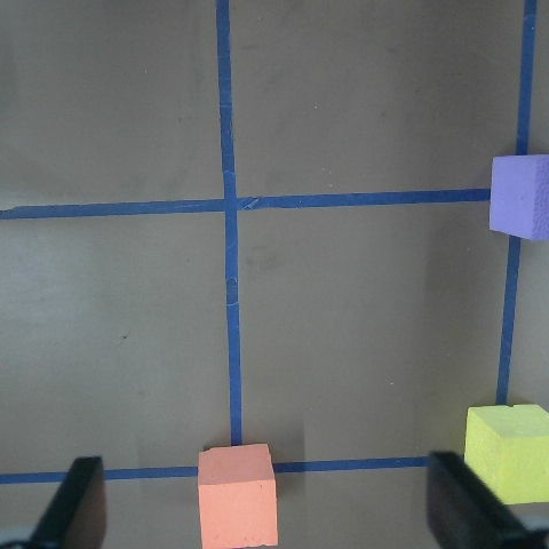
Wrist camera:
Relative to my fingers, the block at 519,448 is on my right.
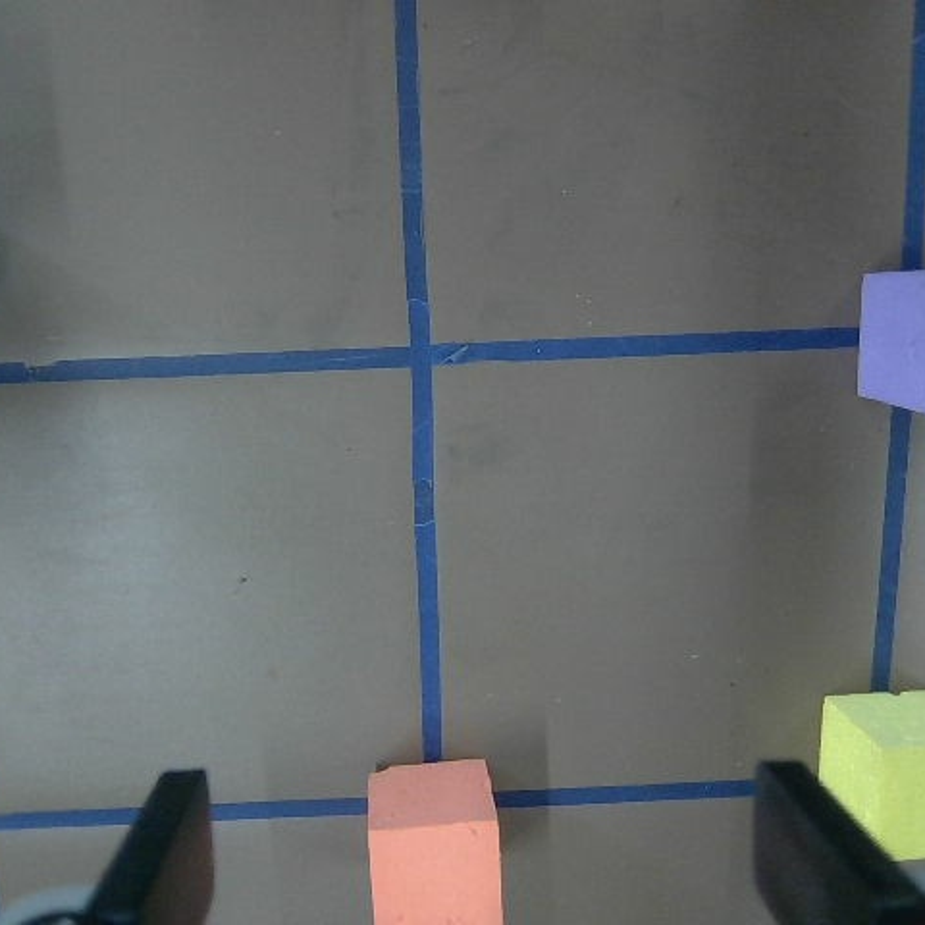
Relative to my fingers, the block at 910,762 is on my right.
